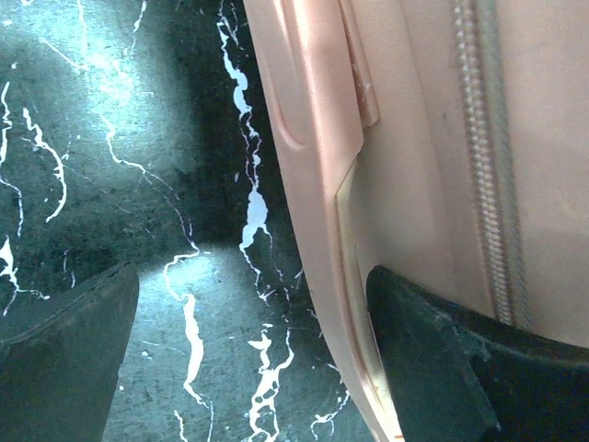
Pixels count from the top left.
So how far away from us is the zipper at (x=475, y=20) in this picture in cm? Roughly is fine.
About 7 centimeters from the camera.
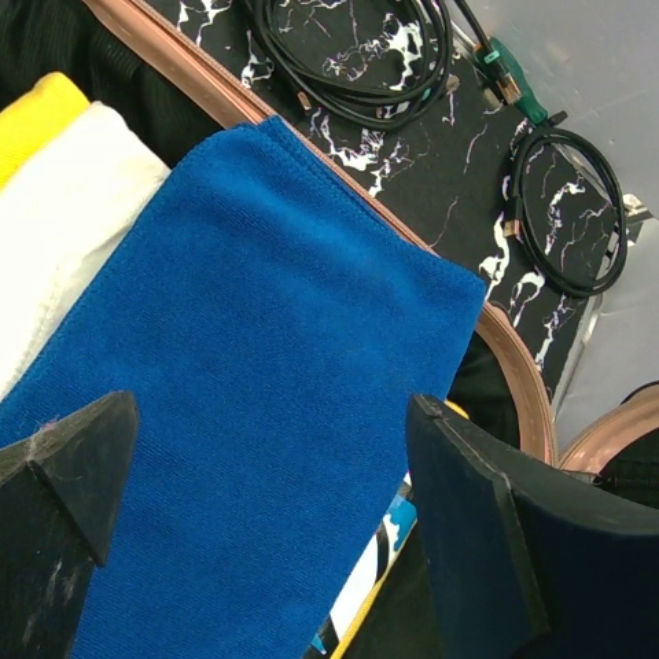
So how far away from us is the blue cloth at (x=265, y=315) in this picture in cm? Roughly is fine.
About 24 centimeters from the camera.
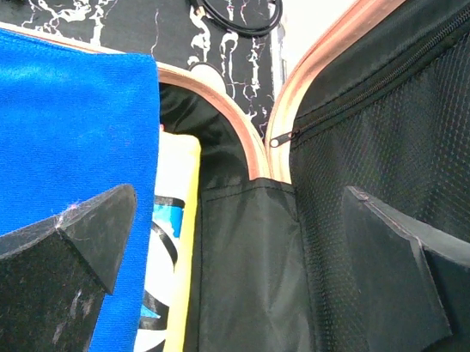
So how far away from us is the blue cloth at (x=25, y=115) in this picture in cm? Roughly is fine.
About 22 centimeters from the camera.
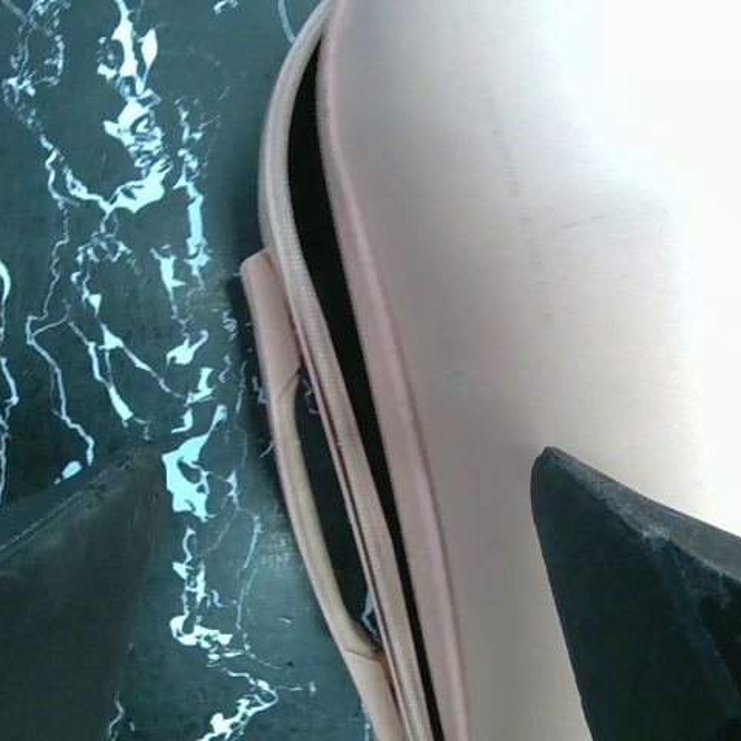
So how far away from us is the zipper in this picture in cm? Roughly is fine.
About 21 centimeters from the camera.
